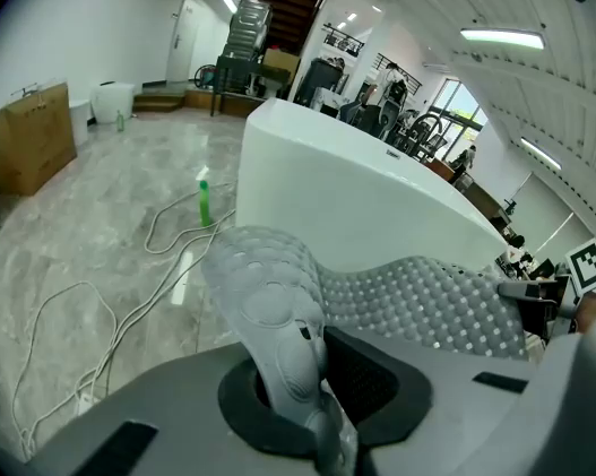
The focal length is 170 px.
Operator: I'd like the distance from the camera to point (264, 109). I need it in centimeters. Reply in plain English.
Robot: The camera is separated from point (264, 109) by 37.2 centimeters.
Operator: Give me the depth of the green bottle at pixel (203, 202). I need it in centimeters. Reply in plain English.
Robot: Seen from the camera, the green bottle at pixel (203, 202) lies at a depth of 68.8 centimeters.
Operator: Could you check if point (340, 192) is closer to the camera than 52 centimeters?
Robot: yes
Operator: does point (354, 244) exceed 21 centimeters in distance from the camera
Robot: yes
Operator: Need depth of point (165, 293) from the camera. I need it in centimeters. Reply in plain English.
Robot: The depth of point (165, 293) is 51.7 centimeters.
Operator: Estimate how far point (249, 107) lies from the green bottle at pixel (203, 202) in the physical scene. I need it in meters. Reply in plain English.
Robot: The segment joining the green bottle at pixel (203, 202) and point (249, 107) has a length of 2.574 meters.
